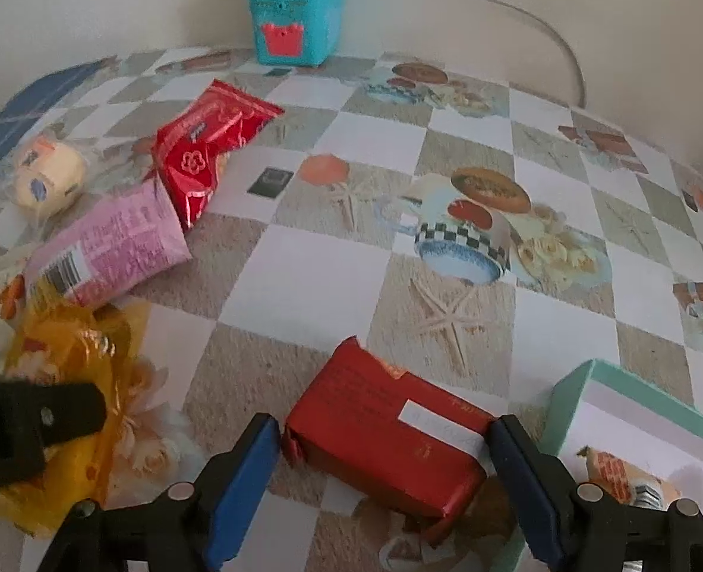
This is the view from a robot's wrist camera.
The camera sees the point at x=519, y=302 at a depth of 0.167 metres.
From the viewpoint of this photo, the red block at pixel x=388, y=425 is 0.109 metres away.
Of the point at x=567, y=348 and the point at x=476, y=238, the one with the larger depth is the point at x=476, y=238.
Depth-wise, of the point at x=366, y=452 and the point at x=437, y=248, the nearer is the point at x=366, y=452.
